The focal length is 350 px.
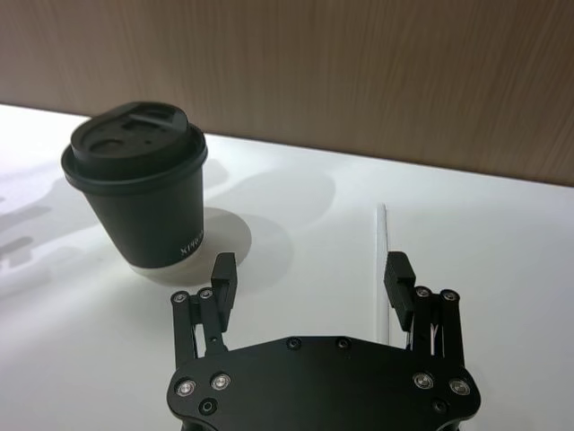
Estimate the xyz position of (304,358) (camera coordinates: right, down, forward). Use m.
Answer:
(0.005, 0.046, 0.113)

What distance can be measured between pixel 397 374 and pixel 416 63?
318 millimetres

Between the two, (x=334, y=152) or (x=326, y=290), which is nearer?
(x=326, y=290)

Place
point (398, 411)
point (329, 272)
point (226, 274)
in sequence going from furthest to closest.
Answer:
point (329, 272), point (226, 274), point (398, 411)

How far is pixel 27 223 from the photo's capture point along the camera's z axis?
32.0 cm

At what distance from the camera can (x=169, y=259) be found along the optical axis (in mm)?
259

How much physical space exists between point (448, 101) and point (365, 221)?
15.4 centimetres

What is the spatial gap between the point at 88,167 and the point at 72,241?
125 millimetres

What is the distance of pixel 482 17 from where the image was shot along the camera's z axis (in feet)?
1.000

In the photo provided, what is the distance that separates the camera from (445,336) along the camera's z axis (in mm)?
135

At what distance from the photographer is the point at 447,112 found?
0.360 meters

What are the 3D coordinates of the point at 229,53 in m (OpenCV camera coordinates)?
(-0.065, -0.175, 0.380)

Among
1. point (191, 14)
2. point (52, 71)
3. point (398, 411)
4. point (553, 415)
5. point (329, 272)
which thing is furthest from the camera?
point (52, 71)

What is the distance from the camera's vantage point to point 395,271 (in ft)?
0.531

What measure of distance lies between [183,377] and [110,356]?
0.143 meters

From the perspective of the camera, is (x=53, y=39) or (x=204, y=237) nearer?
(x=204, y=237)

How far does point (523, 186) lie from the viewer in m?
0.369

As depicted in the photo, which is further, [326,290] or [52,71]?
[52,71]

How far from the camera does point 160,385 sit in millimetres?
206

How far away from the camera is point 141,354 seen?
8.74 inches

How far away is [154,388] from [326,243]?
166 mm

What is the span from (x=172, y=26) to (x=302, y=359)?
387mm

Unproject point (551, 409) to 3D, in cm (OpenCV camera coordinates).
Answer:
(15.5, 11.5, 20.6)
